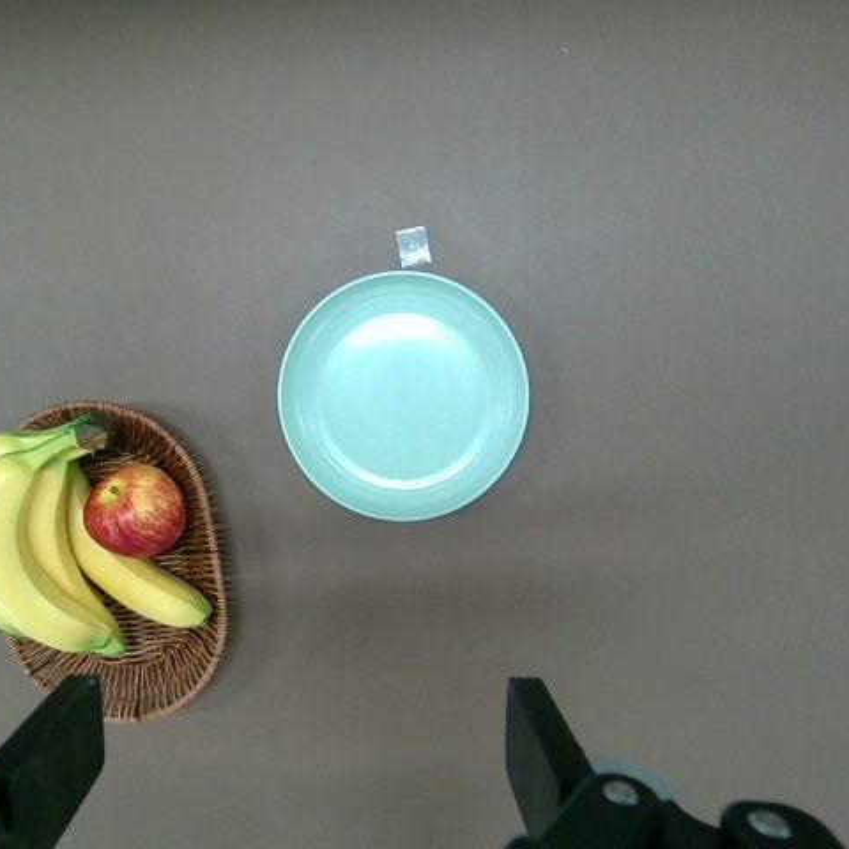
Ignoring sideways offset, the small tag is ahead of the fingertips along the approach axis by 40 centimetres.
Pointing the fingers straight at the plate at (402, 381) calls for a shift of 5 centimetres to the right and 7 centimetres up.
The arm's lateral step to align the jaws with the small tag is 6 centimetres to the right.
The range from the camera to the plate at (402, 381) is 56 centimetres.
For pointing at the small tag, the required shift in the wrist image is up.
